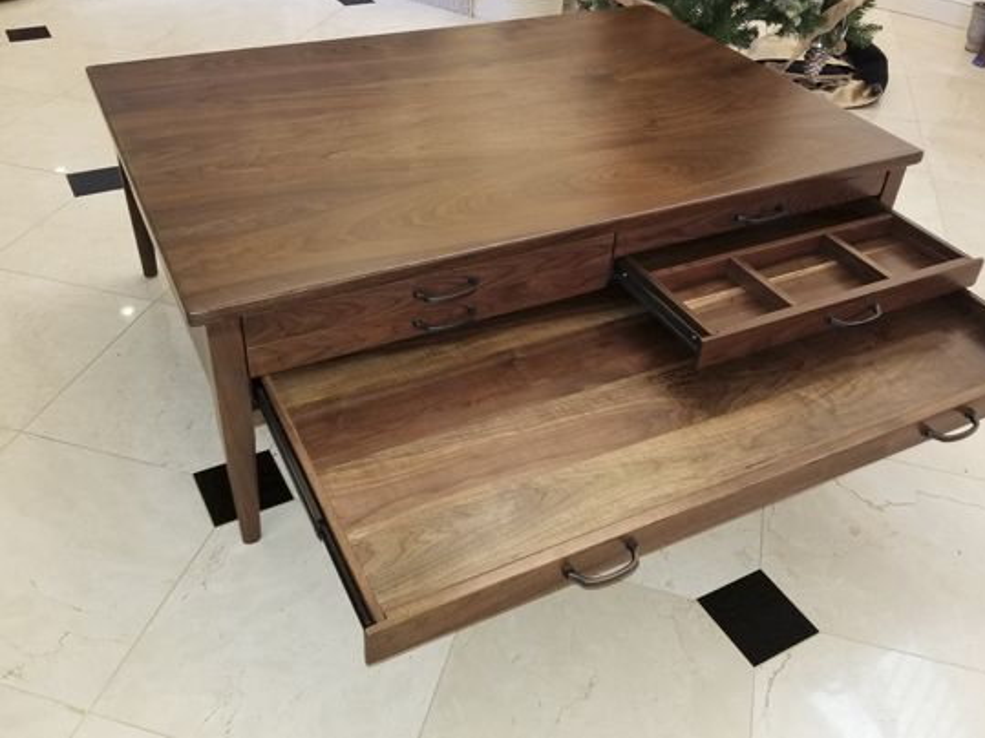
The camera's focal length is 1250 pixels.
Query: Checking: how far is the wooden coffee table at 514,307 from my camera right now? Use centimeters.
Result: 194.8 cm.
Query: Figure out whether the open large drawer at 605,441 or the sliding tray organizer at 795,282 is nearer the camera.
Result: Closer: the open large drawer
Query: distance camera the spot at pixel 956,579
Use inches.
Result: Estimated at 82.7 in.
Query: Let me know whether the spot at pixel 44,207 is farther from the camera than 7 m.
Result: no
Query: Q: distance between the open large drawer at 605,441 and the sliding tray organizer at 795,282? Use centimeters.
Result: Around 50.4 cm, point to point.
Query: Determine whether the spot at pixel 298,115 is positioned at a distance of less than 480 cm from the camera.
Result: yes
